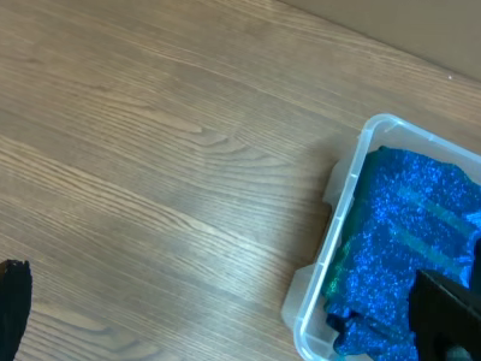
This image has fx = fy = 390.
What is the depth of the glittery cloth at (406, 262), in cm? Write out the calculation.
True span ≈ 14.5 cm
Opposite edges: (344, 241), (468, 283)
Apparent span = sqrt((468 - 344)^2 + (283 - 241)^2) = 131 px
Distance = focal length * true span / apparent span = 390 * 14.5 / 131 = 43.2 cm
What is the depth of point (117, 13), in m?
0.60
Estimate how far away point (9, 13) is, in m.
0.59
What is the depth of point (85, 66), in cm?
57.4
